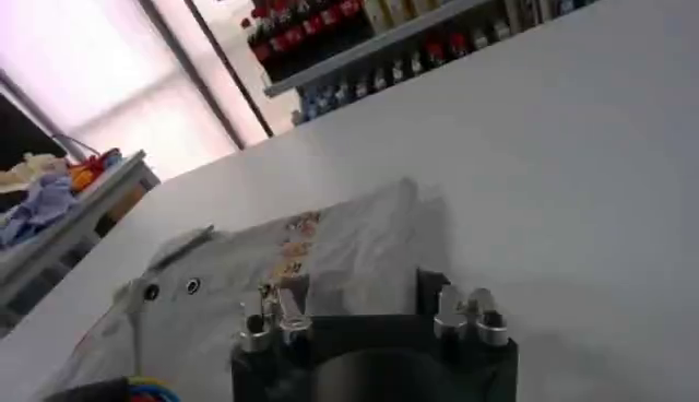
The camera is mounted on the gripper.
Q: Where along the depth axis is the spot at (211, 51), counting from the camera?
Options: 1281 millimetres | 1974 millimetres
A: 1974 millimetres
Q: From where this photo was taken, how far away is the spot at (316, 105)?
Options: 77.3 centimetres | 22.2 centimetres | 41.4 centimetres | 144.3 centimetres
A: 144.3 centimetres
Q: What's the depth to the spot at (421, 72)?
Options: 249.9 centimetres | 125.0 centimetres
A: 125.0 centimetres
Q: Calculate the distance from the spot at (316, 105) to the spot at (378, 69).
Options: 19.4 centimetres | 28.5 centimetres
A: 28.5 centimetres
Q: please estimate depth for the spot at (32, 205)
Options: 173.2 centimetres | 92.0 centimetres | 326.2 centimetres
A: 92.0 centimetres
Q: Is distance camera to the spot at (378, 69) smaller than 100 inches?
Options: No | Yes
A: Yes
